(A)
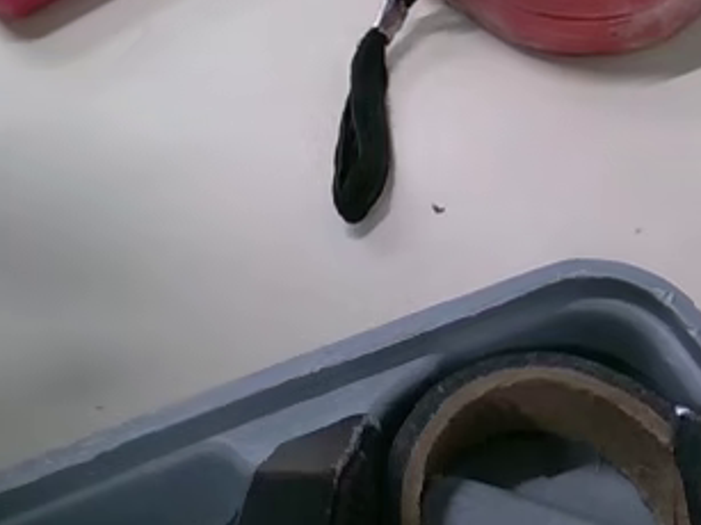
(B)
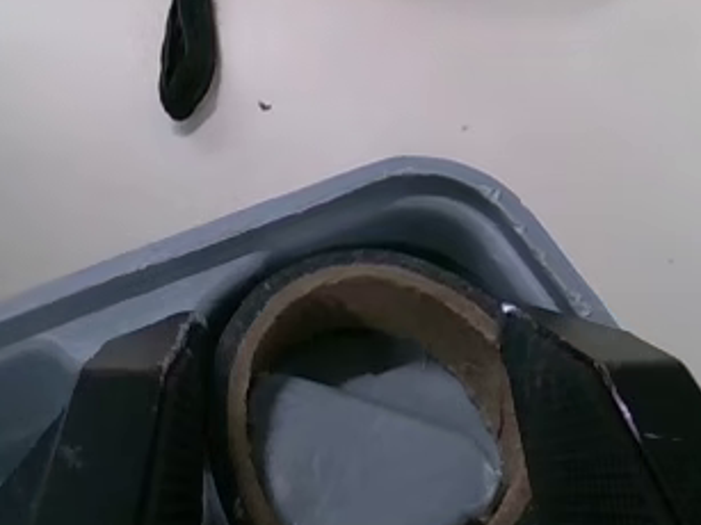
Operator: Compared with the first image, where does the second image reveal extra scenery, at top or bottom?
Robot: bottom
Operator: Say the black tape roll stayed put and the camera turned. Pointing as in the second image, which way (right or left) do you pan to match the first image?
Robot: left
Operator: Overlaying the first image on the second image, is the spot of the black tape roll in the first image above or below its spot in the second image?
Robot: below
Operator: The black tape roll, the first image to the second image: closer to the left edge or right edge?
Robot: left edge
